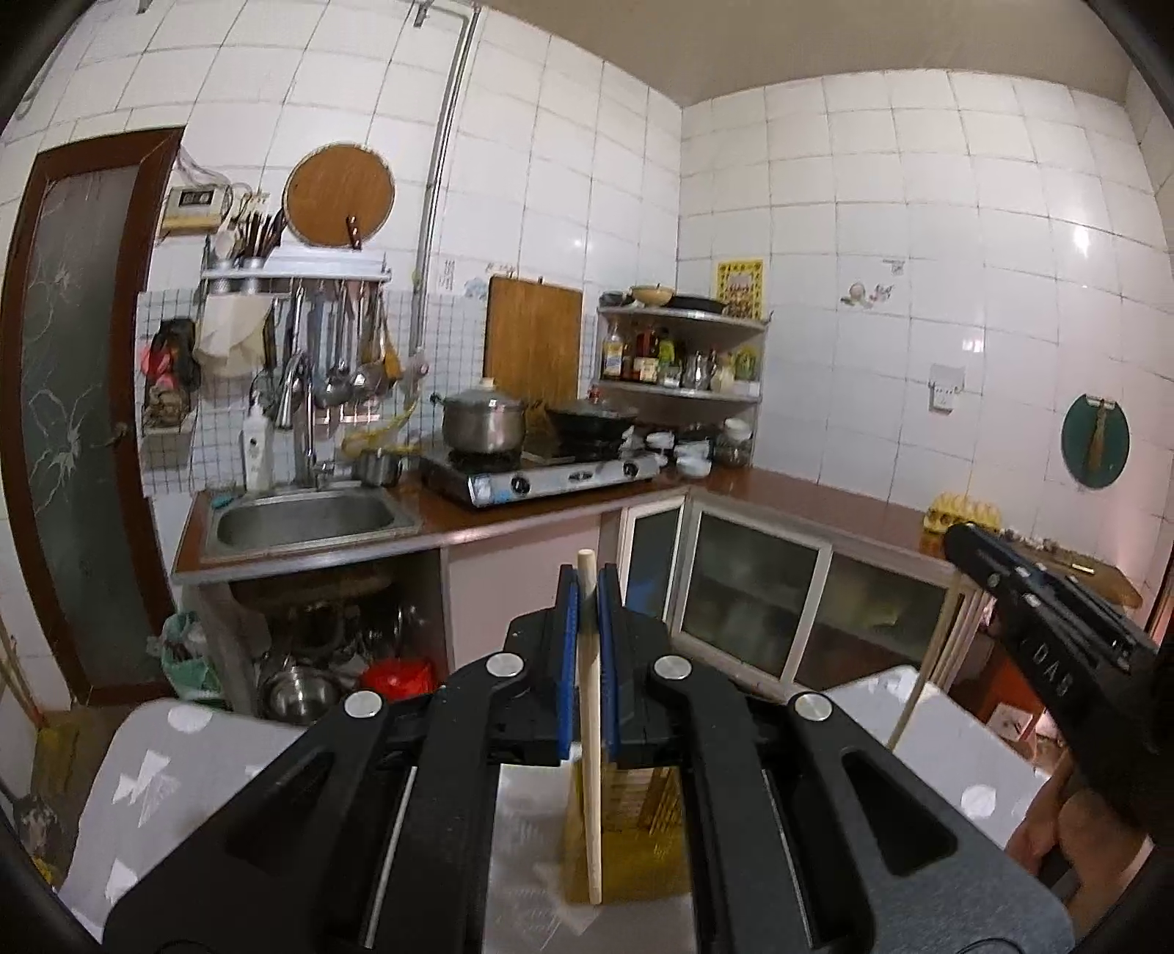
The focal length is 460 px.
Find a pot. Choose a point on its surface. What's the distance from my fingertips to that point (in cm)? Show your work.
Where the fingertips would meet: at (586, 586), depth ≈ 13.1 cm
Pot: at (483, 419), depth ≈ 119.3 cm
Ahead = object depth - fingertip depth = 119.3 - 13.1 = 106.2 cm
Right of the fingertips ≈ -27.8 cm
Down from the fingertips ≈ -16.4 cm
Straight-line distance = √(ahead² + right² + down²) = √(106.2² + (-27.8)² + (-16.4)²) = 111.0 cm
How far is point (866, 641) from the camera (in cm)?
113.2
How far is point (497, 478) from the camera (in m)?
1.122
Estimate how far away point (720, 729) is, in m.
0.060
